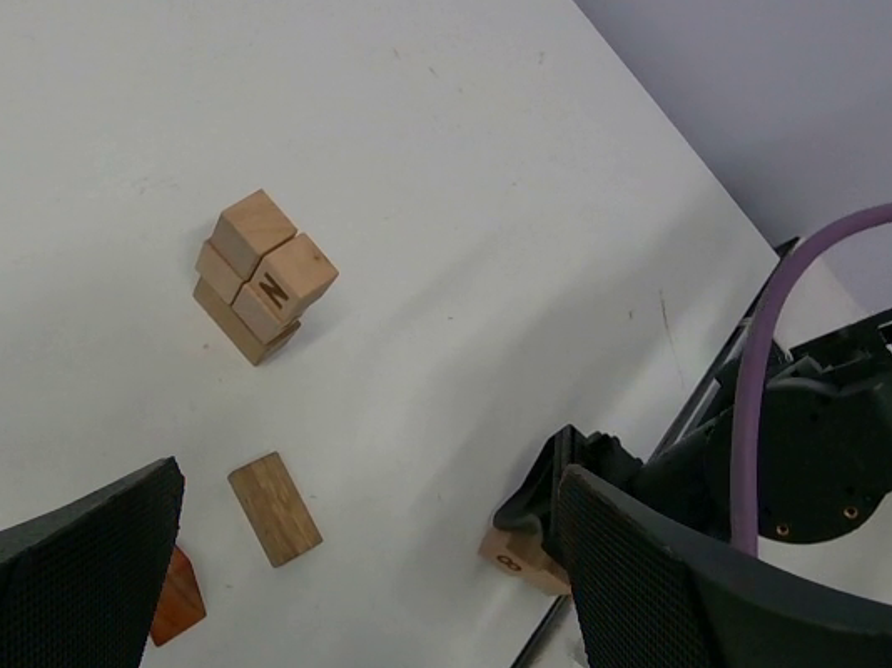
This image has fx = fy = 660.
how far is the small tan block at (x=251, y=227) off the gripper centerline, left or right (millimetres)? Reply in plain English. To be in line with the small tan block at (x=251, y=227), the fingertips should slide 69mm to the left.
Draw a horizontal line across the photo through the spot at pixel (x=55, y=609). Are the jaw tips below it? No.
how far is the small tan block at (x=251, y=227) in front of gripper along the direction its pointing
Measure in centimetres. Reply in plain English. In the gripper's forward direction, the gap from the tips to the small tan block at (x=251, y=227) measures 19.7cm.
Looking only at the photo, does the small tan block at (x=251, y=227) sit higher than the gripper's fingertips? Yes.
